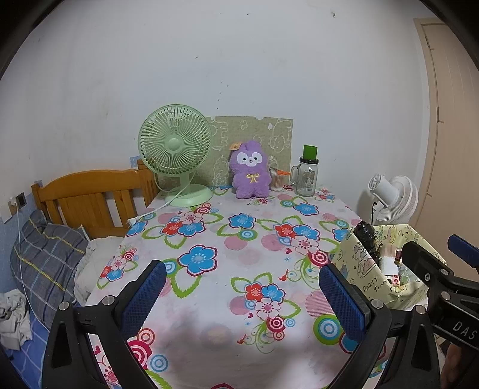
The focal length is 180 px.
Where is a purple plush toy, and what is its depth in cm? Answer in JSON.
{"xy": [251, 171], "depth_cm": 62.3}
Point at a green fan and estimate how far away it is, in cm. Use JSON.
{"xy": [175, 149], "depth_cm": 45.8}
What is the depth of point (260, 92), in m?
0.605
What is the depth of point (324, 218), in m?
0.515
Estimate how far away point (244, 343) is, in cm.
20.7
